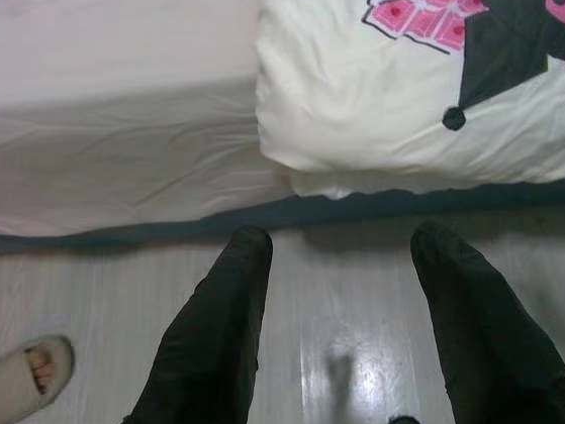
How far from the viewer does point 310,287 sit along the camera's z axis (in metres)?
0.743

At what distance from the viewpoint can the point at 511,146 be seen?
0.311 metres

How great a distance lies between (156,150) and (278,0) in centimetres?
21.7

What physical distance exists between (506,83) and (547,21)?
0.189ft

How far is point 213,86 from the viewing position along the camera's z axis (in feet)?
1.331

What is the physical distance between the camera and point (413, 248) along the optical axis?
0.104 m

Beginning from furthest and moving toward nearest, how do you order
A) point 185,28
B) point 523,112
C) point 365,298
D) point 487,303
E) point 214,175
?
1. point 365,298
2. point 214,175
3. point 185,28
4. point 523,112
5. point 487,303

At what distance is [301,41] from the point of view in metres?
0.327

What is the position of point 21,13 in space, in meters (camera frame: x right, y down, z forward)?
(-0.303, -0.231, 0.483)

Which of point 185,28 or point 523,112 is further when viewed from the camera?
point 185,28

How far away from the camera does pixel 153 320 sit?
0.772 m

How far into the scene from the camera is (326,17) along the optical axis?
33.0 centimetres

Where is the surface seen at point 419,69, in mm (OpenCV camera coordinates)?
(103, -107, 301)

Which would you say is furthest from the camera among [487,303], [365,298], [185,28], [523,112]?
[365,298]

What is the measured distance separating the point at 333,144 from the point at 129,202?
35.5 cm

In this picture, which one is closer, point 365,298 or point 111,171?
point 111,171

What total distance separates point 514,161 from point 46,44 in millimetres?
492

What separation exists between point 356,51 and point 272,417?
1.926 ft

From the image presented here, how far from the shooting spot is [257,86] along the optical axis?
0.363 m

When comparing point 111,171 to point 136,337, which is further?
point 136,337

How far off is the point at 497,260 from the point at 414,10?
53.6 cm

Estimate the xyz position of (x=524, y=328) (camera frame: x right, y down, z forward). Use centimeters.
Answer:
(4.0, 1.9, 6.6)

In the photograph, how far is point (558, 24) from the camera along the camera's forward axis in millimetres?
294
